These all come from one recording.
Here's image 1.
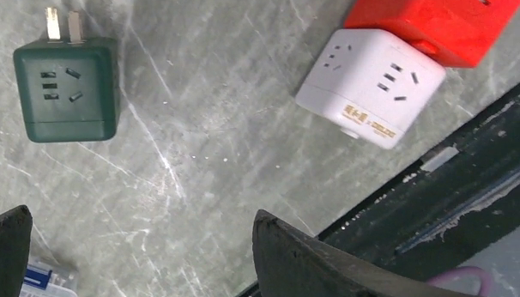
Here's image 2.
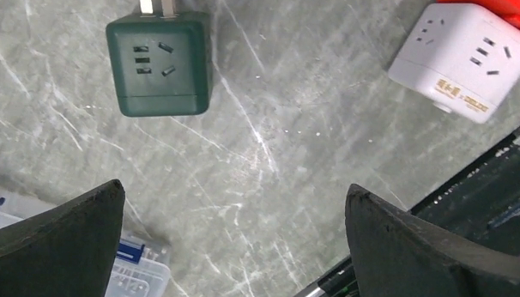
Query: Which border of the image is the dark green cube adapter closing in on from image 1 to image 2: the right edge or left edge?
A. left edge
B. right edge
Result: B
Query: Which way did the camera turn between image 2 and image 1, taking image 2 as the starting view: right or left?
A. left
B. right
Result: B
